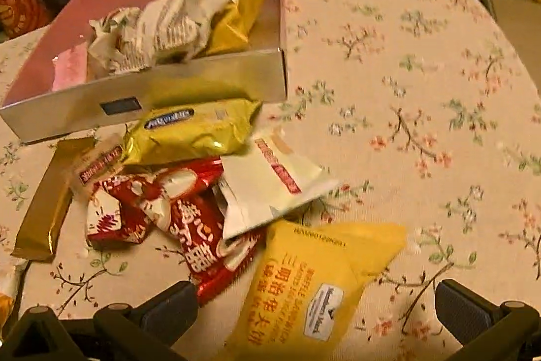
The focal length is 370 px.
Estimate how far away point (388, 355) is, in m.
0.17
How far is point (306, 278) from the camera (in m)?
0.15
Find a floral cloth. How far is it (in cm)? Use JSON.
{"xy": [442, 120], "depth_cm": 24.7}
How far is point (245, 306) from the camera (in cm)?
15.3
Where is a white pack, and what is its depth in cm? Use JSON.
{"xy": [269, 188], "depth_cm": 19.1}
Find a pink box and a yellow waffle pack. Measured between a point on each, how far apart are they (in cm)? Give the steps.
Pink box: pixel (201, 88), depth: about 24.0 cm
Yellow waffle pack: pixel (304, 301), depth: about 14.2 cm
Difference in the image plane: about 14.0 cm
Depth difference = 24.0 - 14.2 = 9.8 cm
Total distance = sqrt(difference in the image plane^2 + depth difference^2) = sqrt(14.0^2 + 9.8^2) = 17.1 cm
